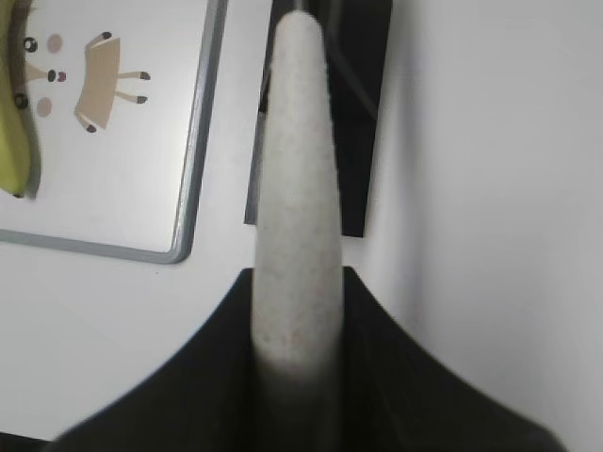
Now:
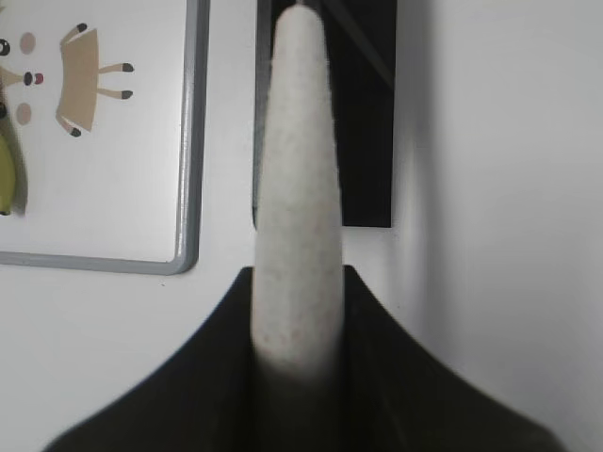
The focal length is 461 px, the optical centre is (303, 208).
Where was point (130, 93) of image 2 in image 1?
[145, 99]
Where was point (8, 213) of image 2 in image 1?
[21, 196]
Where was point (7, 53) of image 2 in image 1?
[34, 50]
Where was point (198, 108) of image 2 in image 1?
[204, 118]
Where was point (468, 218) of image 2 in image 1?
[431, 236]
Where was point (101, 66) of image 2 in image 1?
[120, 72]
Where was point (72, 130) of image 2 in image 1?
[88, 126]
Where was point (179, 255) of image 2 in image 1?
[175, 246]
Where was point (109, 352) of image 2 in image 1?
[102, 329]
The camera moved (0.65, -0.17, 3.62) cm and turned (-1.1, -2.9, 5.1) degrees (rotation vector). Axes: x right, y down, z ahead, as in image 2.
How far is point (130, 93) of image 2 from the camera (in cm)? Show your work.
Same point in image 1: (145, 99)
Lens distortion: small
Corrected for the turn = (145, 99) rotated by (1.1, 2.9, -5.1) degrees = (161, 105)
Disparity in x = 161 − 130 = 31 px
Pixels from centre = 161 − 303 = -142 px
Depth = (focal length × move right − pixels from centre × move ahead) ÷ disparity = (461 × 0.65 − (-142) × 3.62) ÷ 31 = (299.65 − (-514.04)) ÷ 31 = 813.69 ÷ 31 = 26.2 cm
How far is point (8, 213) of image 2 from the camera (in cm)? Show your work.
Same point in image 1: (21, 196)
Lens distortion: small
Corrected for the turn = (21, 196) rotated by (1.1, 2.9, -5.1) degrees = (52, 211)
Disparity in x = 52 − 8 = 44 px
Pixels from centre = 52 − 303 = -251 px
Depth = (focal length × move right − pixels from centre × move ahead) ÷ disparity = (461 × 0.65 − (-251) × 3.62) ÷ 44 = (299.65 − (-908.62)) ÷ 44 = 1208.27 ÷ 44 = 27.5 cm
